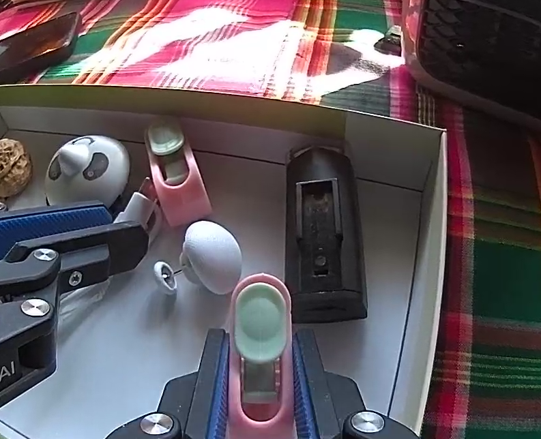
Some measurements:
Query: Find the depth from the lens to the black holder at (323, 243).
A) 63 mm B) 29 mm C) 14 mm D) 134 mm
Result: D) 134 mm
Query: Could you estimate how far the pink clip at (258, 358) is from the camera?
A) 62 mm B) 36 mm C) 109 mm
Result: C) 109 mm
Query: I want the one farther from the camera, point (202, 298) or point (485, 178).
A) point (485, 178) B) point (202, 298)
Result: A) point (485, 178)
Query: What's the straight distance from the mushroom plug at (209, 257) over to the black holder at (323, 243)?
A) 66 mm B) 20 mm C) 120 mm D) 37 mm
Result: D) 37 mm
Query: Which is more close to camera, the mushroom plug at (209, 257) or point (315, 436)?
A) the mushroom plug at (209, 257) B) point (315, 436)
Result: B) point (315, 436)
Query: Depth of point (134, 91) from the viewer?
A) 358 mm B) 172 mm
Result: B) 172 mm
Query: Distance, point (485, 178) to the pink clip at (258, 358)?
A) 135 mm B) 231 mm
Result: A) 135 mm
